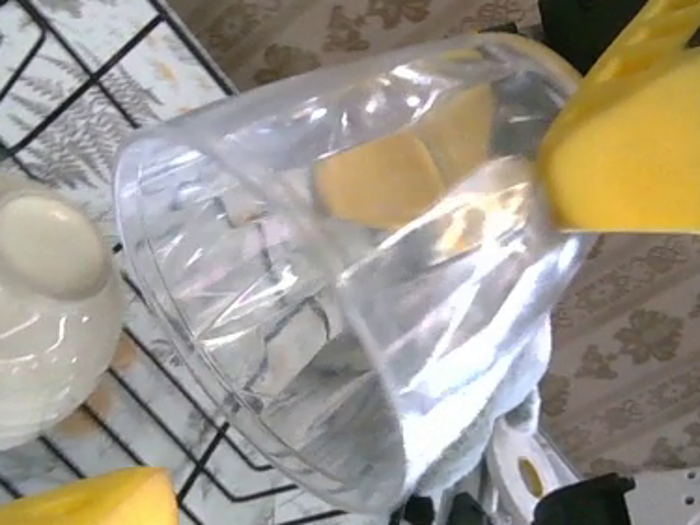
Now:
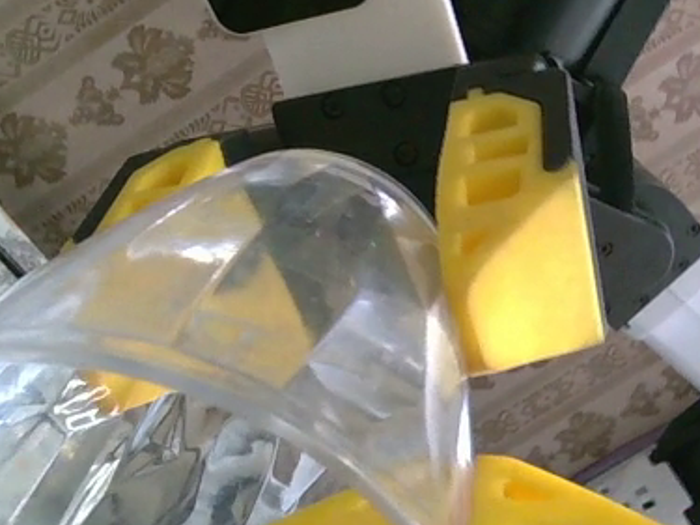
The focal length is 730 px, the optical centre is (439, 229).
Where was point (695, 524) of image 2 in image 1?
out of view
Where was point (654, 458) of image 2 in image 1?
out of view
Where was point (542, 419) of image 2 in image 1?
out of view
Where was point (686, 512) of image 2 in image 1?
out of view
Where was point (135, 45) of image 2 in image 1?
out of view
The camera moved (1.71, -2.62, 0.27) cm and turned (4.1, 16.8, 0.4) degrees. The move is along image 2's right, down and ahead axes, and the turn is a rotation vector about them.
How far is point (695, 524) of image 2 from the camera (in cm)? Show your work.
Match in image 1: out of view, so can't triangulate
Depth ≈ 43.1 cm
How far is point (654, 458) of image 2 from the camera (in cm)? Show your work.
Match in image 1: out of view, so can't triangulate
Depth ≈ 47.1 cm
